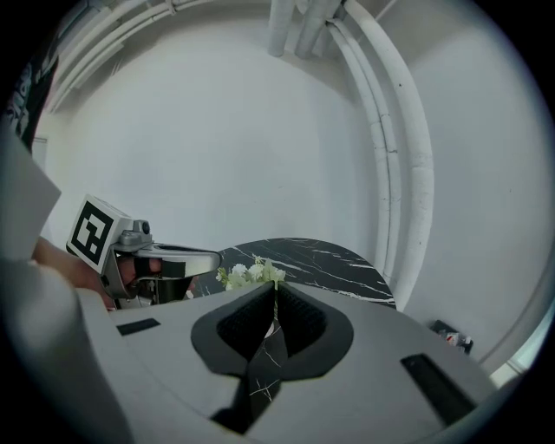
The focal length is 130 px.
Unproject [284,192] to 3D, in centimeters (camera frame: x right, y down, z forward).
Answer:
(3.8, -15.9, 72.8)

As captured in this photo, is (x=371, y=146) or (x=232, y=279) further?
(x=371, y=146)

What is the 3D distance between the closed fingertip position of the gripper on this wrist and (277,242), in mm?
593

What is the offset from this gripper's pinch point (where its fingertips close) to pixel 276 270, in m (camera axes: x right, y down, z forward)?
(0.004, 0.087, 0.240)

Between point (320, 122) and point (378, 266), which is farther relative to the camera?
point (320, 122)

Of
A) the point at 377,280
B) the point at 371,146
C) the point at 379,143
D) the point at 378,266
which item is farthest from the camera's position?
the point at 371,146

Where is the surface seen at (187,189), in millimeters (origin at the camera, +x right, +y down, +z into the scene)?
(-513, -176, 659)

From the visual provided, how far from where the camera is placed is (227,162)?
0.664 metres

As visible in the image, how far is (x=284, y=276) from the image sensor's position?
1.323ft

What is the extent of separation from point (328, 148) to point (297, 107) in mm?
315

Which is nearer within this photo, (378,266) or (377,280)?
(377,280)

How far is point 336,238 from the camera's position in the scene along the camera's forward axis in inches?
32.11

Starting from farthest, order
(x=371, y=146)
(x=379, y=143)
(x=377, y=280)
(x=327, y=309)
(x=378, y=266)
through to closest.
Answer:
(x=371, y=146), (x=378, y=266), (x=379, y=143), (x=377, y=280), (x=327, y=309)

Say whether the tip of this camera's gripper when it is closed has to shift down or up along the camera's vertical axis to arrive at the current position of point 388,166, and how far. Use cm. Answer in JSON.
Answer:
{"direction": "up", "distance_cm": 27.8}

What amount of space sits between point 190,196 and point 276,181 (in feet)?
1.644

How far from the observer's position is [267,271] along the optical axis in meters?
0.340

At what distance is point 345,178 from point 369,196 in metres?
0.227

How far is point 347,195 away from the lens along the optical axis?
770mm

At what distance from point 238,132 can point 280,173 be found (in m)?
0.340

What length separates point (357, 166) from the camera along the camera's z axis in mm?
741

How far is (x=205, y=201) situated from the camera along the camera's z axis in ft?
2.251

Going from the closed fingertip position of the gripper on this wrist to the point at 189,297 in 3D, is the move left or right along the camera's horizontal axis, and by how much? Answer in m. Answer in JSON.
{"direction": "left", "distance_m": 0.274}

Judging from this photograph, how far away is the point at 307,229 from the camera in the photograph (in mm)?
783

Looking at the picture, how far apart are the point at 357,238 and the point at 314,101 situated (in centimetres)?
95.4

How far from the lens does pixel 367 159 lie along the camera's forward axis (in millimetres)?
716

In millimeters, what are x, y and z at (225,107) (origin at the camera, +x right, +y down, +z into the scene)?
(-297, -651, 595)

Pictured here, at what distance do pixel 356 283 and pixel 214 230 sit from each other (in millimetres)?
725
